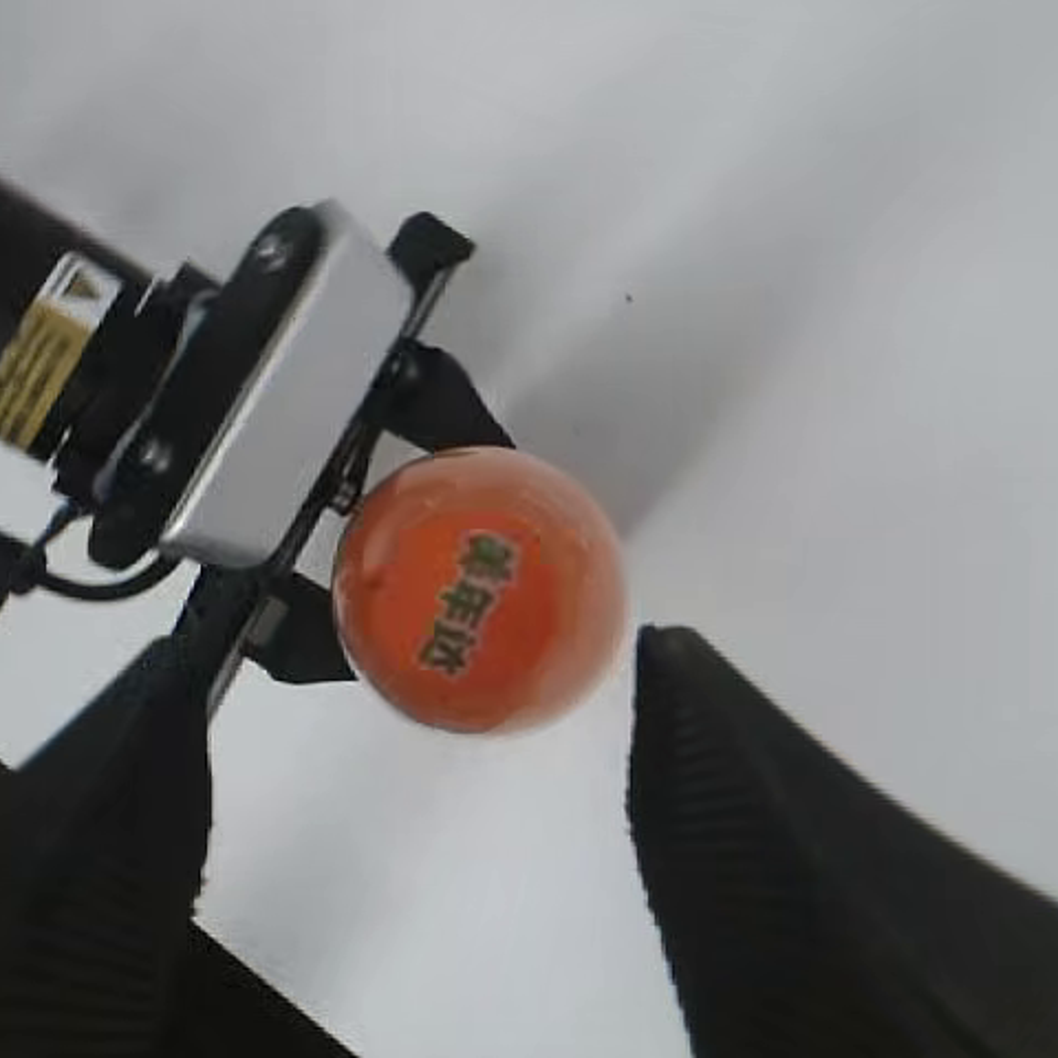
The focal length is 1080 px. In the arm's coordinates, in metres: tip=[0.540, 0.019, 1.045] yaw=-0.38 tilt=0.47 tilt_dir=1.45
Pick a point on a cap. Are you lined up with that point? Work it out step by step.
Cap: at (479, 587)
Going straight down, the gripper lands at: (460, 663)
Gap right in the picture ≈ 0.003 m
Gap up in the picture ≈ 0.011 m
Picture right, in the arm's axes = (cos(yaw), sin(yaw)) = (cos(-0.38), sin(-0.38)) = (0.929, -0.371)
Picture up, in the arm's axes = (-sin(yaw), cos(yaw)) = (0.371, 0.929)
Move = gap right × picture right + gap up × picture up = 0.003 × (0.929, -0.371) + 0.011 × (0.371, 0.929) = (0.007, 0.009) m
Goal = tip + move = (0.540, 0.019) + (0.007, 0.009) = (0.547, 0.028) m
Length of the move = √(0.007² + 0.009²) = 0.011 m
Lined up (within 0.02 m)? 0.011 < 0.02, so yes
